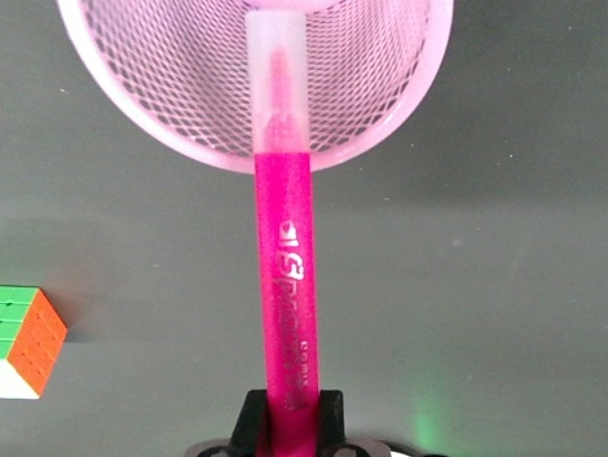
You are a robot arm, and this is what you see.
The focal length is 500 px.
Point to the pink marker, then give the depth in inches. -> (x=286, y=260), 5.2 in
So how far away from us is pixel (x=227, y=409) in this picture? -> The distance between the lens and pixel (x=227, y=409) is 20.3 in.
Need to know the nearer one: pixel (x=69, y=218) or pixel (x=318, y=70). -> In the comparison between pixel (x=69, y=218) and pixel (x=318, y=70), the closer to the camera is pixel (x=318, y=70).
